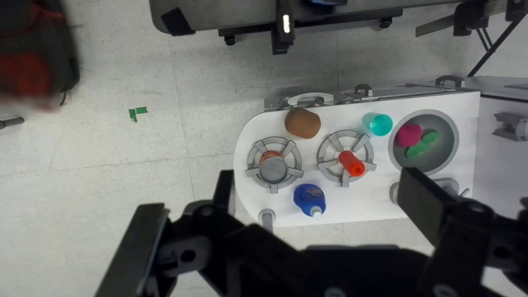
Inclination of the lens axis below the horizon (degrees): 75 degrees
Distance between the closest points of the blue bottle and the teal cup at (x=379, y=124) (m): 0.18m
